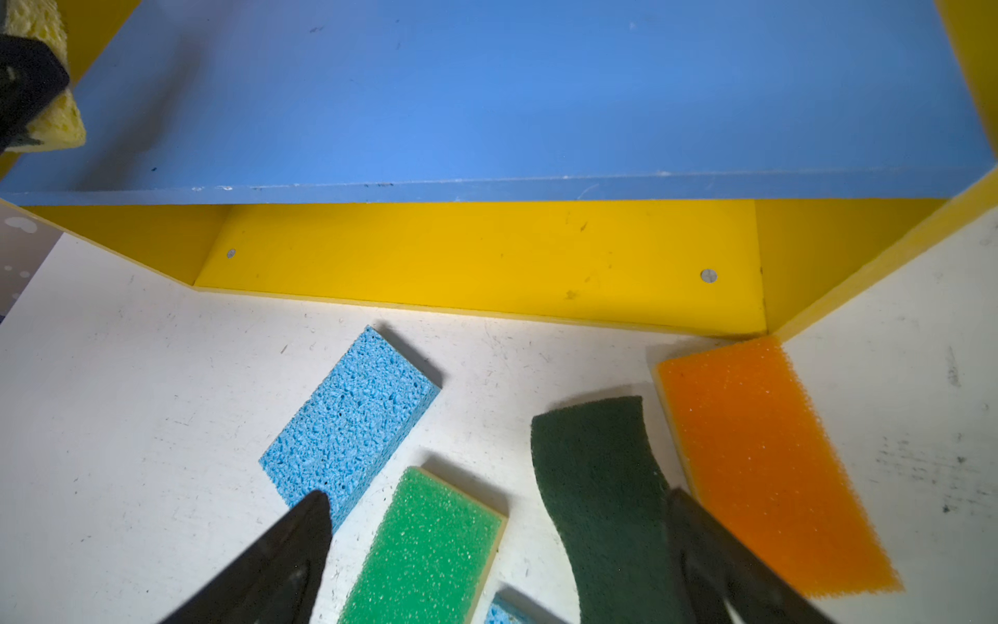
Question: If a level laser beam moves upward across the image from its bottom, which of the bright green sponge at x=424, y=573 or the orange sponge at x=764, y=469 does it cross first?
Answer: the bright green sponge

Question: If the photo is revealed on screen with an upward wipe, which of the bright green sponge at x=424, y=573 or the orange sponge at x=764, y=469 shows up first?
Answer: the bright green sponge

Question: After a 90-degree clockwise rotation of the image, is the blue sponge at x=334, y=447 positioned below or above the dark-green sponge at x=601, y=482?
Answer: above

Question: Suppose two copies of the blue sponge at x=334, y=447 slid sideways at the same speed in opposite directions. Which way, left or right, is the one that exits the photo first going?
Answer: left

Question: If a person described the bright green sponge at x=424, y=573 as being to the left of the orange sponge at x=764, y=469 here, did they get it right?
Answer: yes

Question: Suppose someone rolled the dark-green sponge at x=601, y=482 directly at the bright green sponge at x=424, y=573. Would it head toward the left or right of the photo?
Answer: left

